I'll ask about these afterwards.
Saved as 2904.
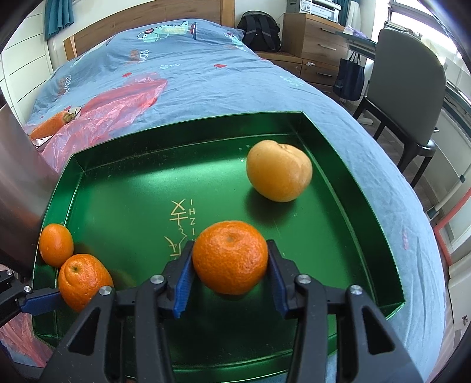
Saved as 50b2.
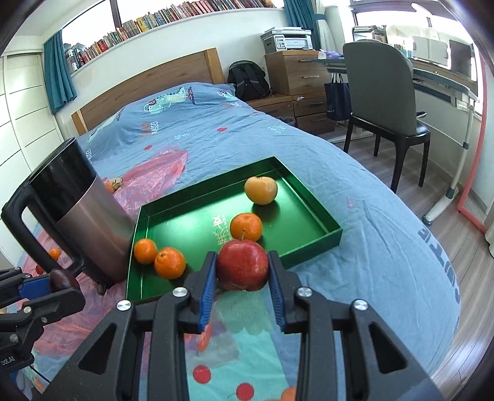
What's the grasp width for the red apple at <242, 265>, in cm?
3.1 cm.
